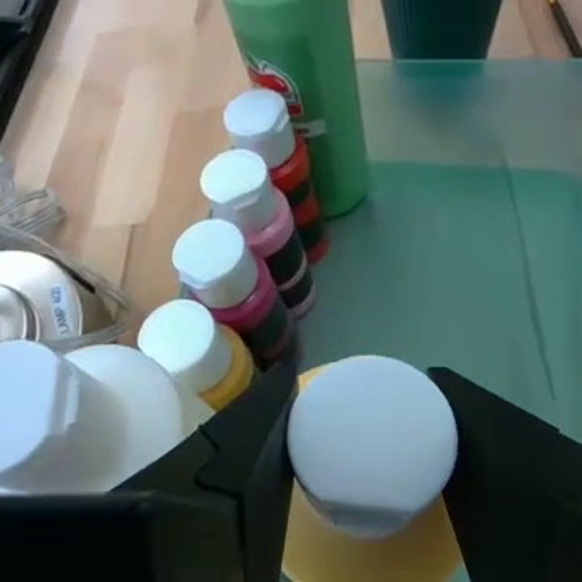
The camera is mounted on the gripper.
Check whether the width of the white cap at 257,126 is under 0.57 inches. no
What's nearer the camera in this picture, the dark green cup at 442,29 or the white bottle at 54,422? the white bottle
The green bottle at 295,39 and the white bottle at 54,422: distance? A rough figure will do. about 7 inches
